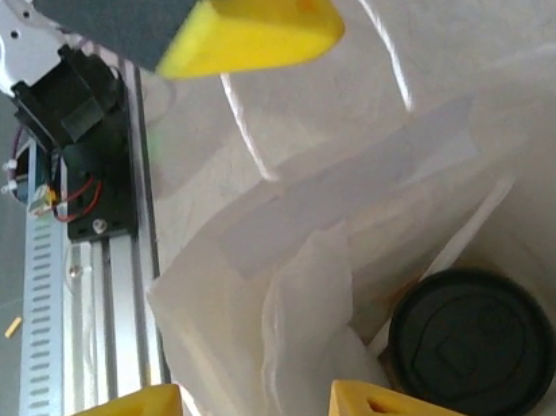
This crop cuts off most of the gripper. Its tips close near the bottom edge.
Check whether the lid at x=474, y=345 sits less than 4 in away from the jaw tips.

Nope.

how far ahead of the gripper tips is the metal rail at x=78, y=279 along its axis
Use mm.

~360 mm.

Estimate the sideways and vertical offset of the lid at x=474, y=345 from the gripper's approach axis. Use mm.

123 mm right, 120 mm down.

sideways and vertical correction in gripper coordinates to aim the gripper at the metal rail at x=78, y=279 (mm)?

164 mm left, 209 mm down.

